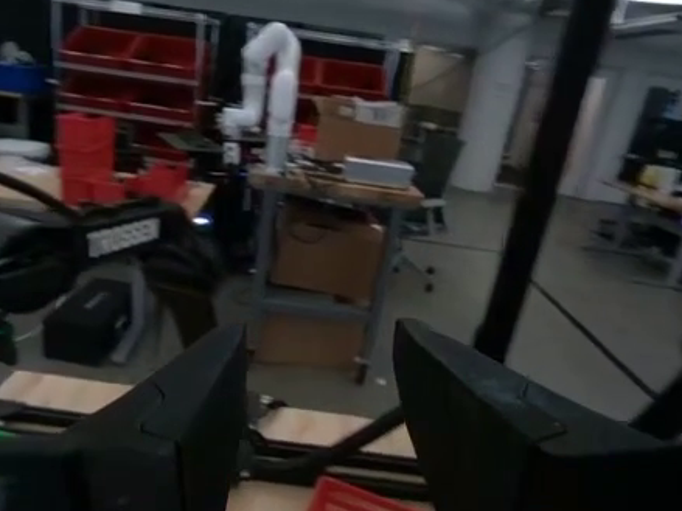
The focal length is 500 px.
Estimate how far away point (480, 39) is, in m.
5.51
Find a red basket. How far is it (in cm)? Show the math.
Location: (98, 45)
Opposite edges: (63, 42), (131, 51)
Apparent span = sqrt((131 - 63)^2 + (51 - 42)^2) = 69 px
Actual span: about 56.6 cm
Depth = focal length * actual span / apparent span = 500 * 56.6 / 69 = 410.1 cm
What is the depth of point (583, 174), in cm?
612.5
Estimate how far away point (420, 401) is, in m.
0.09
